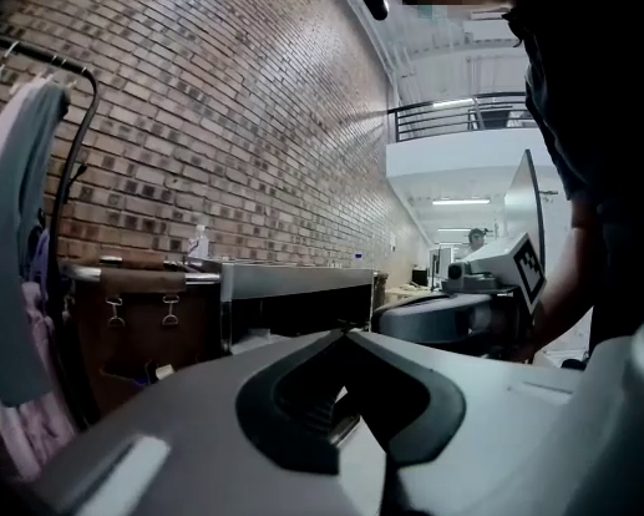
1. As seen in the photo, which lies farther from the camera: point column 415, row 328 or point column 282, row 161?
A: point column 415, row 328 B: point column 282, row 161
B
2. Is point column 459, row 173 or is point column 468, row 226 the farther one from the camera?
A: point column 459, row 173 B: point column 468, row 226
B
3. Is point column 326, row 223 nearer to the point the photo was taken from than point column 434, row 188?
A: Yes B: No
A
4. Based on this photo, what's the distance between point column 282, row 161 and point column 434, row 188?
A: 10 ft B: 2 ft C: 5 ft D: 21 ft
A
